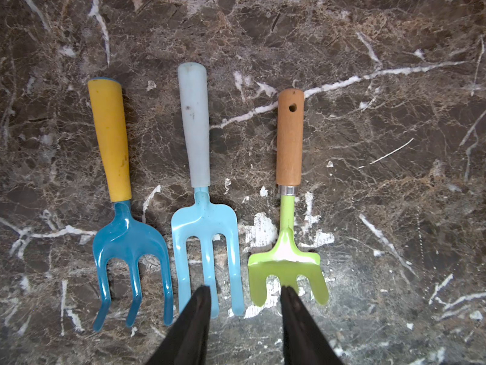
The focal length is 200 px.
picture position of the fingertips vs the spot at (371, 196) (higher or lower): Lower.
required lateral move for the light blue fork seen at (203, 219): Left.
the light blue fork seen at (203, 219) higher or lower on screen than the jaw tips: Higher.
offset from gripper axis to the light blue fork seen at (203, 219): 1.5 inches to the left / 1.2 inches down.
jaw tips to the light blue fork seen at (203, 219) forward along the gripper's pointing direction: 3.8 inches.
